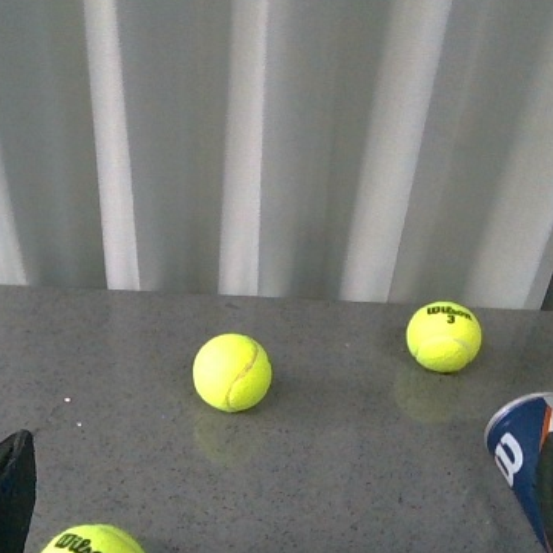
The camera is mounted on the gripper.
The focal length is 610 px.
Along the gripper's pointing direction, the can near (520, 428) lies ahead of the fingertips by 25.2 centimetres.
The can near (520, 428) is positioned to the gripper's right.
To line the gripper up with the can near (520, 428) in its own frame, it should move 19.6 centimetres to the right and 20.0 centimetres down.
